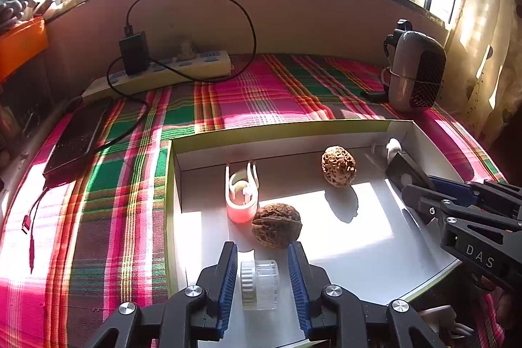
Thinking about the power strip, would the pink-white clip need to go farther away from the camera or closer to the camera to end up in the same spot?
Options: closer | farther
farther

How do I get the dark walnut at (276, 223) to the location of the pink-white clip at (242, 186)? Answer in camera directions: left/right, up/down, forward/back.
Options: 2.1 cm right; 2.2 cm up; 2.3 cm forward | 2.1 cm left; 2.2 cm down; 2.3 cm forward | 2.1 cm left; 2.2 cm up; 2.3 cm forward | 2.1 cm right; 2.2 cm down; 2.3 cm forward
2.1 cm left; 2.2 cm up; 2.3 cm forward

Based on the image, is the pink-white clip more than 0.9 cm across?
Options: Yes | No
Yes

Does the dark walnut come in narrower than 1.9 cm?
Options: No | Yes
No

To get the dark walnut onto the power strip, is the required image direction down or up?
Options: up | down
up

